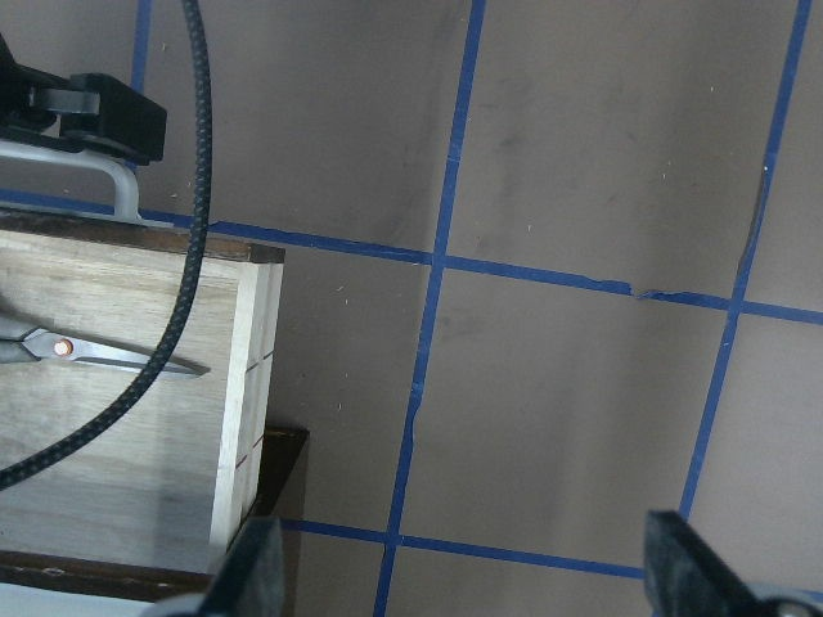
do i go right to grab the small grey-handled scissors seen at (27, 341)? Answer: no
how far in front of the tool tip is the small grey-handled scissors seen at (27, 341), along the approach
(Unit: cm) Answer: 19.1 cm
